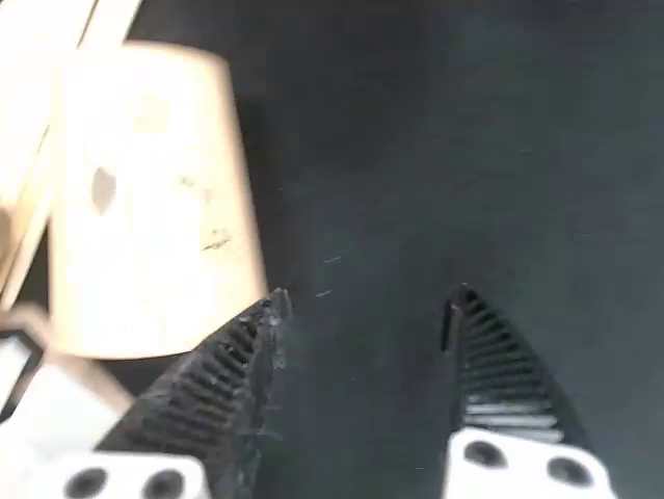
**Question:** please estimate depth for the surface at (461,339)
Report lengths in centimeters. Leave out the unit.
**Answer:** 10.8

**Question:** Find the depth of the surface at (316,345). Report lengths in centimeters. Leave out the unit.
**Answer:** 23.0

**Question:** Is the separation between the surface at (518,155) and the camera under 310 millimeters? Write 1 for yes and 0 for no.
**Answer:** 1

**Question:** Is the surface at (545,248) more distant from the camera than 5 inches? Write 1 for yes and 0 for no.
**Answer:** 1

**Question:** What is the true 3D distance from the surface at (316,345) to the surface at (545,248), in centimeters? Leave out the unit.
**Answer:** 13.4

